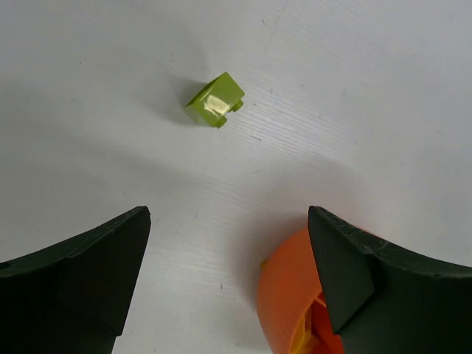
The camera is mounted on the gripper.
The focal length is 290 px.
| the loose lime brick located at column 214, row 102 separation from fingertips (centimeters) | 8.0 |
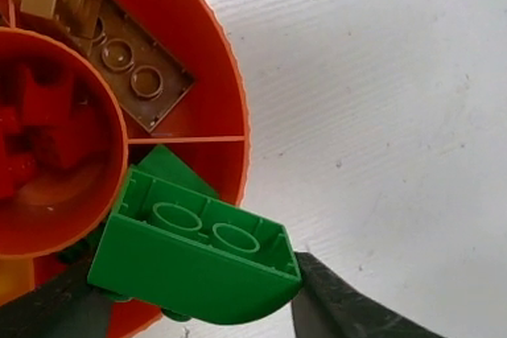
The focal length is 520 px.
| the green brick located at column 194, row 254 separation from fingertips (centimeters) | 3.3 |
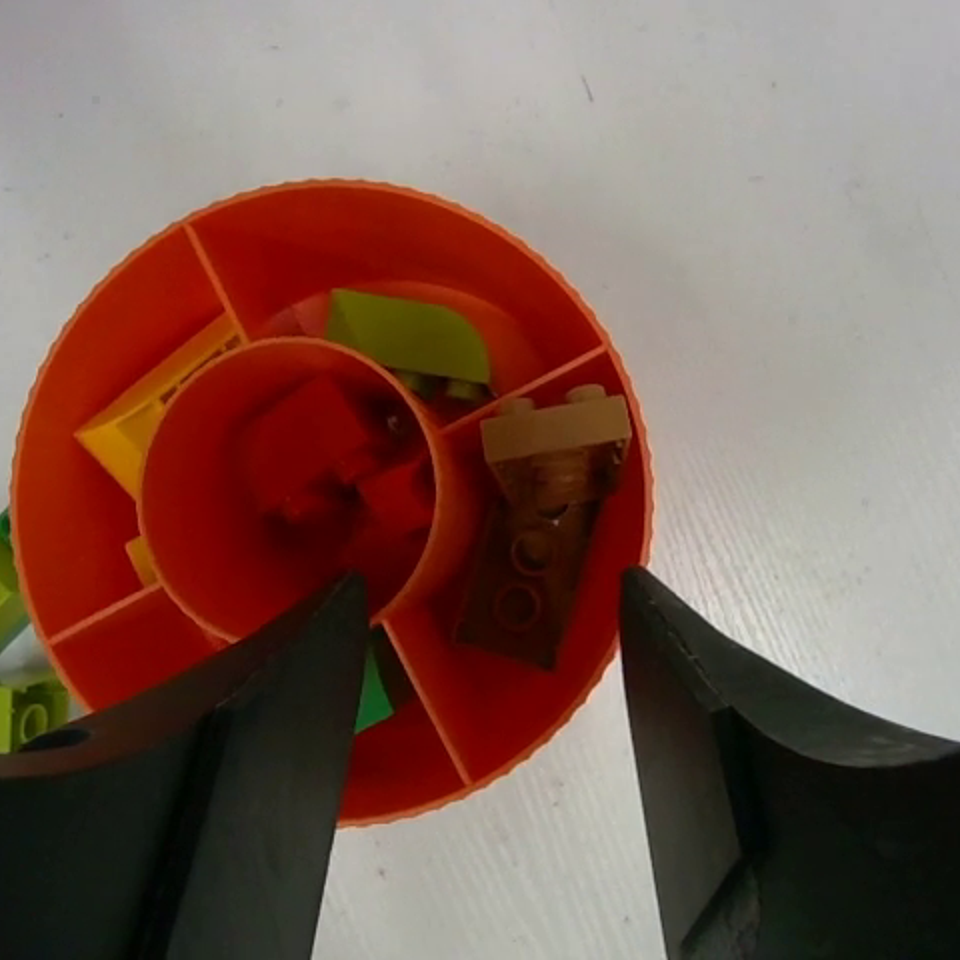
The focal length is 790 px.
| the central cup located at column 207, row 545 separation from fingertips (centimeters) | 6.8 |
